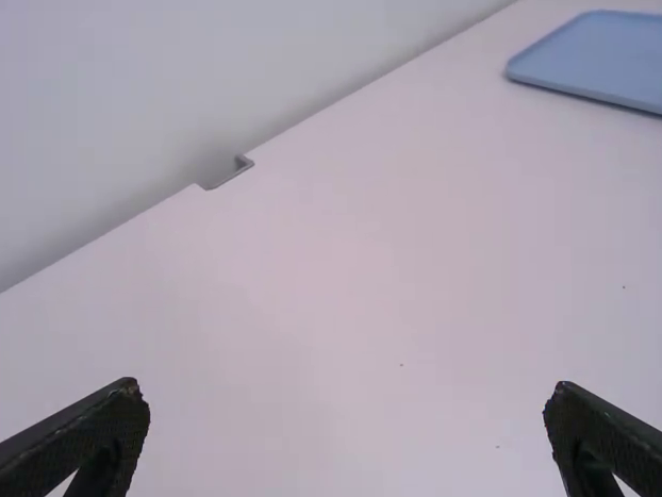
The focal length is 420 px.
How far is point 33,265 beyond point 633,301 as seen from the camera?

0.134 m

What's the range from the camera to point 382,396?

0.267 m

What's the camera depth reading for point 142,375?

0.306 m

More than 0.2 m between the camera and point 384,19?

Yes

In this picture, how far from the camera is point 406,396?

0.265 m

Camera-to-point 396,156 range?

0.455 m

Point 384,19 from point 633,301, distance?

0.496 m

